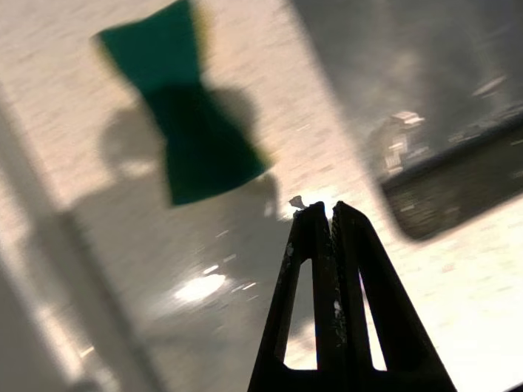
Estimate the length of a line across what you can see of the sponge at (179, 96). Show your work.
Real span ≈ 9.7 cm
Edges: (145, 18), (221, 193)
Span in pixels = √((221 − 145)² + (193 − 18)²) = 191 px
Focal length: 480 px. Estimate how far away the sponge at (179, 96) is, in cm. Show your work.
Depth = focal length × real span ÷ span in pixels = 480 × 9.7 ÷ 191 = 24.4 cm
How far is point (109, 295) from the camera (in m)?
0.261
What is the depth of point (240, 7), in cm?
24.8
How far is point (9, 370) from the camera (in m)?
0.180
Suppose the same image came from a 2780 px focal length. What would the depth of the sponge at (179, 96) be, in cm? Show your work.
Depth = focal length × real span ÷ span in pixels = 2780 × 9.7 ÷ 191 = 141.2 cm
